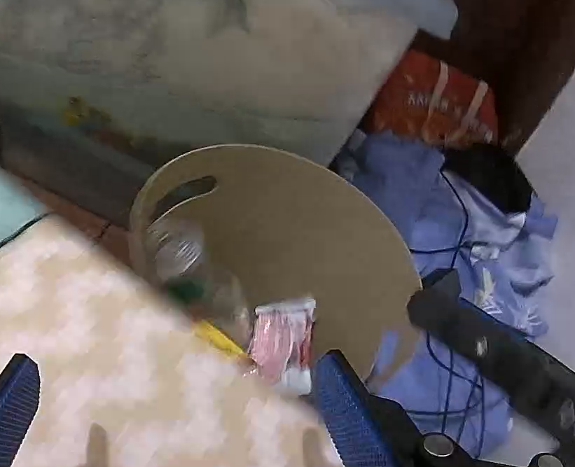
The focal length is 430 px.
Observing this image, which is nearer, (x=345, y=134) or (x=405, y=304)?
(x=405, y=304)

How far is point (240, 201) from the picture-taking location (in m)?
0.363

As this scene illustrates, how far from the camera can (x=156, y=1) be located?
294mm

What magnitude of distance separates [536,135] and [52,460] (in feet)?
3.887

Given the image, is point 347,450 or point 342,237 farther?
point 342,237

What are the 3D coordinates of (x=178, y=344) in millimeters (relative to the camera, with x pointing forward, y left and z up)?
(182, 47, -49)

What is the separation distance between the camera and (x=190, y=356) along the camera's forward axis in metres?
0.180

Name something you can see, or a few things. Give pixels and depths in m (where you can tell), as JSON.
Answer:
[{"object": "cream-and-beige patterned bed cover", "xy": [79, 412], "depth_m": 0.144}, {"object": "slot handle", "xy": [199, 189], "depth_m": 0.340}, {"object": "pink-and-white wrapper", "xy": [286, 342]}, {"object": "clear plastic bottle", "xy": [191, 265]}]

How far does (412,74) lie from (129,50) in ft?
2.688

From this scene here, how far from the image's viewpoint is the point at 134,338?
175mm

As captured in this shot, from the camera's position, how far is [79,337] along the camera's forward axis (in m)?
0.165

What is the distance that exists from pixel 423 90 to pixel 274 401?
97.8cm

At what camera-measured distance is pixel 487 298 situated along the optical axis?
62.6cm

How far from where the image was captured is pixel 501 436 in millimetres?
545

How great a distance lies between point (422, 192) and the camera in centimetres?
71.6

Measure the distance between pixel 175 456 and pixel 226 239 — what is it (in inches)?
9.53

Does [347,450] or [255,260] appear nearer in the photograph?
[347,450]

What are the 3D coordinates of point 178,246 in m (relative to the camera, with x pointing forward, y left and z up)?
(0.287, 0.074, -0.009)
